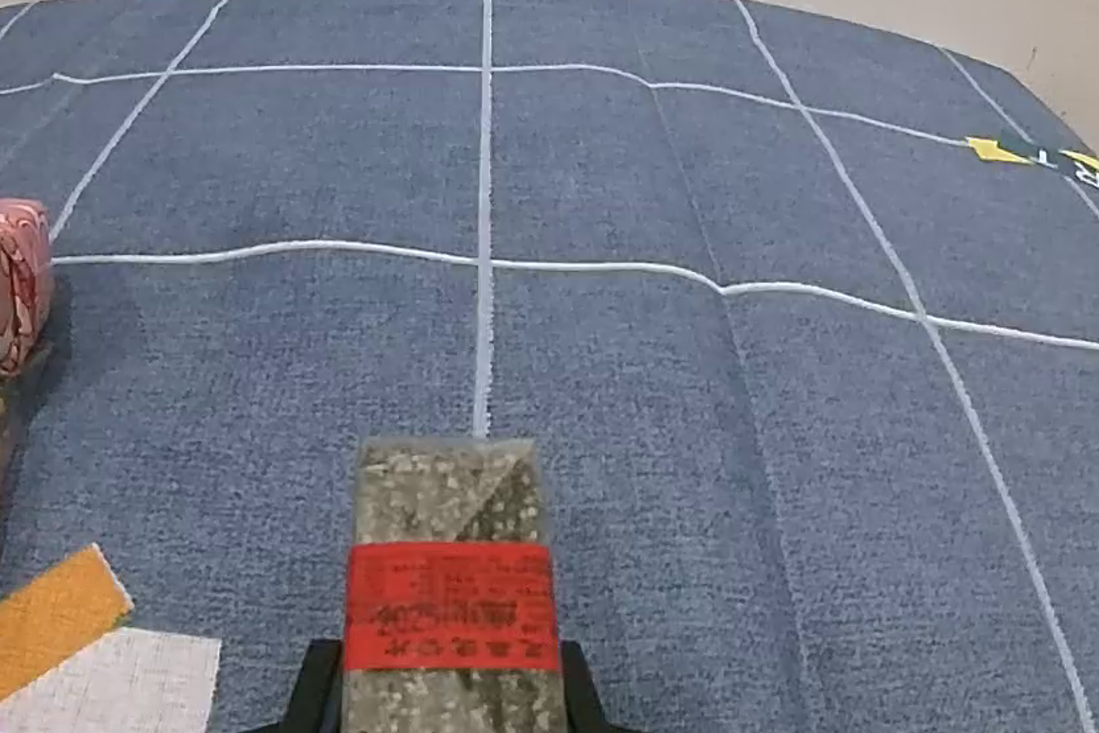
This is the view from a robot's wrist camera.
Question: I need the red label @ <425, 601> at the blue grid-patterned cloth @ <947, 518>. Do I move it left or right in the picture?
Answer: right

Question: quick depth q: does the red label need to go farther from the cam or closer to the cam to get to the blue grid-patterned cloth @ <947, 518>?
Answer: farther

